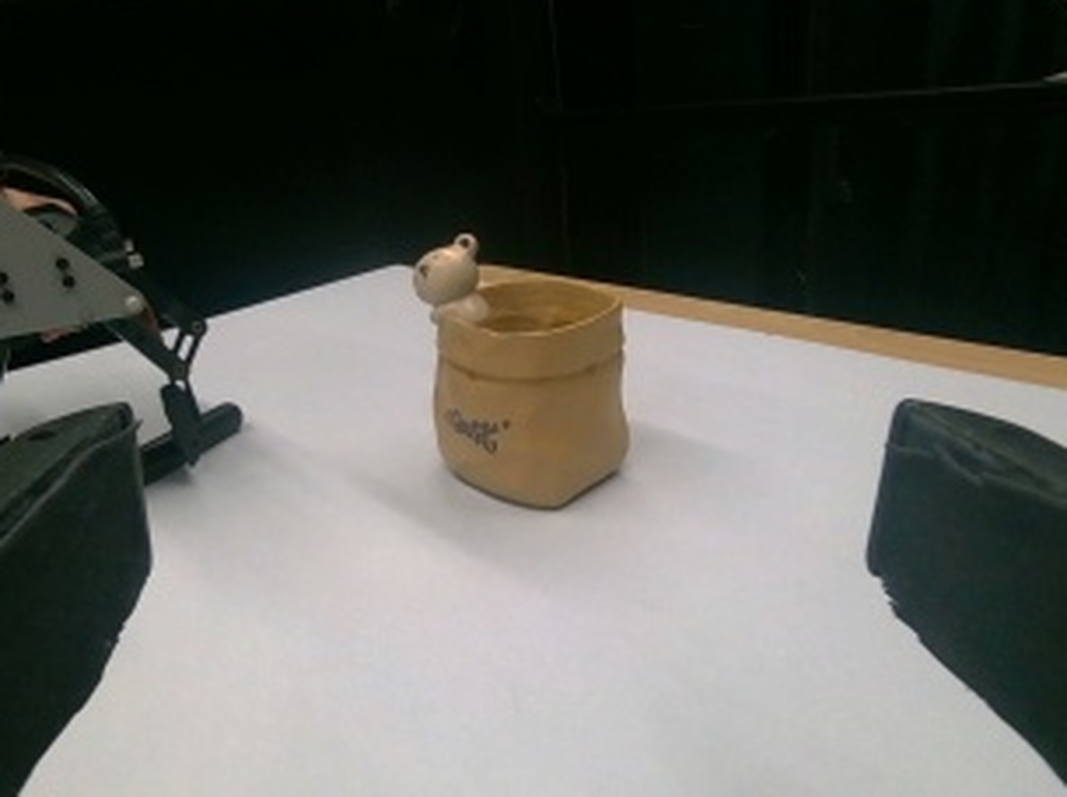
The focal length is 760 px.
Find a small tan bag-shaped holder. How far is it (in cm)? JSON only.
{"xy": [526, 393], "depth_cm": 29.2}
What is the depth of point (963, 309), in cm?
185.3
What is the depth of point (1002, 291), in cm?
178.2
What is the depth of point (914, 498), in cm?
8.2
